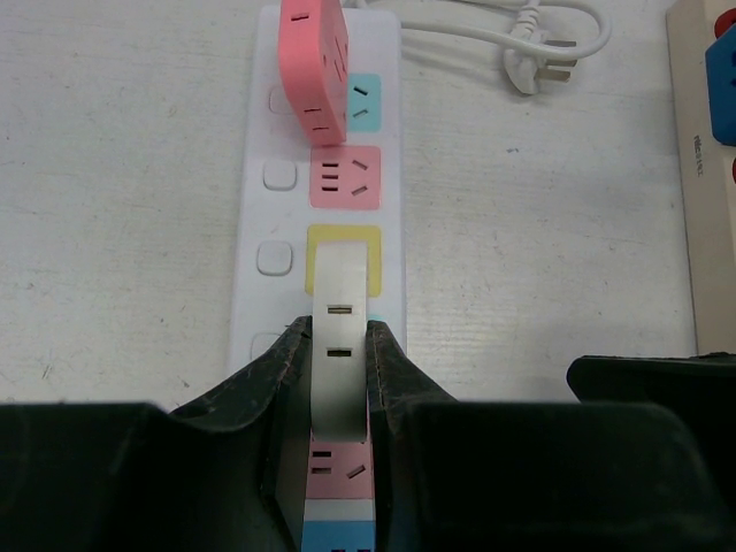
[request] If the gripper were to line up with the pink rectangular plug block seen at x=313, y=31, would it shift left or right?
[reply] left
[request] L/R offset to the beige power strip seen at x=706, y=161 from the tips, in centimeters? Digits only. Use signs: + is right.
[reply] +19.4
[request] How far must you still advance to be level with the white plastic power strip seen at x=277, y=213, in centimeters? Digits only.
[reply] 7.6
